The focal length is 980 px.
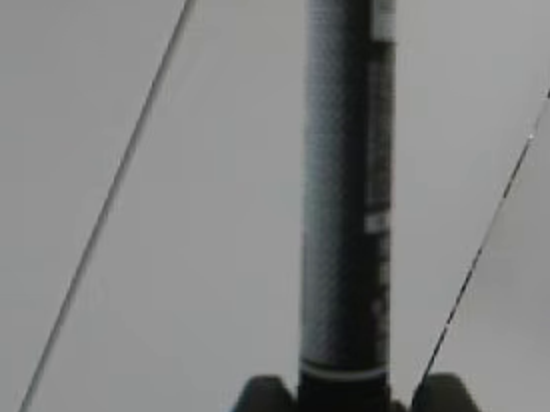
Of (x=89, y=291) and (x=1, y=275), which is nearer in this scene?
(x=1, y=275)

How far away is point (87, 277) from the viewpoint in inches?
15.95

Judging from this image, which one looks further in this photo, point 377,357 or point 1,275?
point 1,275

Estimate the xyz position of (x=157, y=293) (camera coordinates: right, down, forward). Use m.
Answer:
(-0.052, 0.039, 0.443)

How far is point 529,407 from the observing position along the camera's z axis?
2.100 feet

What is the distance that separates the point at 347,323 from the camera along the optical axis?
0.345ft

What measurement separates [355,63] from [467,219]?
0.562 m

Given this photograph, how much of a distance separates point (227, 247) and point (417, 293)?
0.204 m

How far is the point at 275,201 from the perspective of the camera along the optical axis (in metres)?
0.486

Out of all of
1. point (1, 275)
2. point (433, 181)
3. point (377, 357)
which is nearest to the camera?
point (377, 357)

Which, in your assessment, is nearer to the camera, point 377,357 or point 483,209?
point 377,357

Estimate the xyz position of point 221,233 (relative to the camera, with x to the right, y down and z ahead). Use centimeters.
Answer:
(-2.5, 1.3, 46.2)

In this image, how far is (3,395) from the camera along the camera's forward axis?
15.51 inches

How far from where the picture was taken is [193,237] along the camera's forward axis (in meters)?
0.448

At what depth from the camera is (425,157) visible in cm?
57.9

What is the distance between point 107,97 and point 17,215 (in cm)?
5.4

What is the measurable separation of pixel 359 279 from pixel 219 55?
12.65 inches

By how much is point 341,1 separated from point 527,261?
0.582 metres

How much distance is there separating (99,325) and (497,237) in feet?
1.106

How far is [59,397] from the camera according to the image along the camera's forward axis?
420mm

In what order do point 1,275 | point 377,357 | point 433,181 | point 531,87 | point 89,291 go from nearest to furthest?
point 377,357 < point 1,275 < point 89,291 < point 433,181 < point 531,87

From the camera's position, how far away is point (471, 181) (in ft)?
2.081

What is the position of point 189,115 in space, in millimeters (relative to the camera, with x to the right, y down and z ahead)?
(-35, -38, 416)
